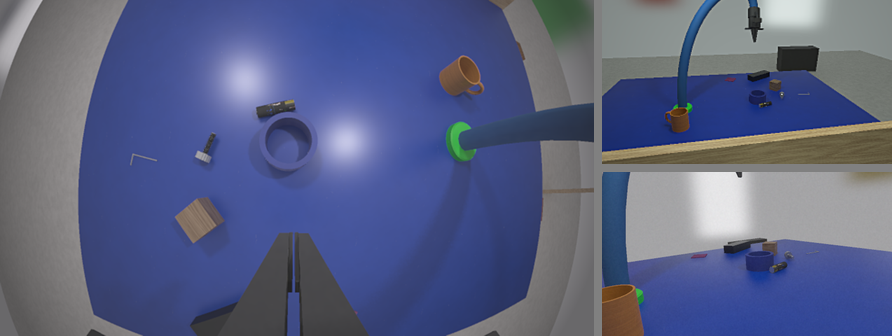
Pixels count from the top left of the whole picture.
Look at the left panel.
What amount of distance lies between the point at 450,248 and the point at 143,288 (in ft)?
2.260

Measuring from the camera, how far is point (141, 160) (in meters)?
0.393

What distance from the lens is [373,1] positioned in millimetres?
454

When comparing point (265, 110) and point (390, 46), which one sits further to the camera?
point (390, 46)

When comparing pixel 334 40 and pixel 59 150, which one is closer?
pixel 334 40

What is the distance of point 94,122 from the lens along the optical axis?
0.392 m

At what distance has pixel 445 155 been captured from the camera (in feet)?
1.408

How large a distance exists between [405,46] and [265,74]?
340mm

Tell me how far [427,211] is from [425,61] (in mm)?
352

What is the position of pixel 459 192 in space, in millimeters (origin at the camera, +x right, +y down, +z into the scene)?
(368, 56, 425)

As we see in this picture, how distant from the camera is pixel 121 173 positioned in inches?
15.29

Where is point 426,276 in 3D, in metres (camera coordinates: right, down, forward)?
(0.284, 0.240, 0.406)

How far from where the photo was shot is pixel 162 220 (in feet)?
1.270

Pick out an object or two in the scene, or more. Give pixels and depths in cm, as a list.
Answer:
- bolt [204,154]: 37.5 cm
- block [199,218]: 34.0 cm
- battery [275,108]: 39.5 cm
- hex key [141,157]: 39.2 cm
- mug [457,80]: 38.8 cm

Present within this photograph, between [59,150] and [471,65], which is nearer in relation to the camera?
[471,65]

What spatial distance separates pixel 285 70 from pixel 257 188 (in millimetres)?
237

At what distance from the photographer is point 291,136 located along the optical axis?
16.27 inches

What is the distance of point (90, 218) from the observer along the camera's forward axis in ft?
1.226
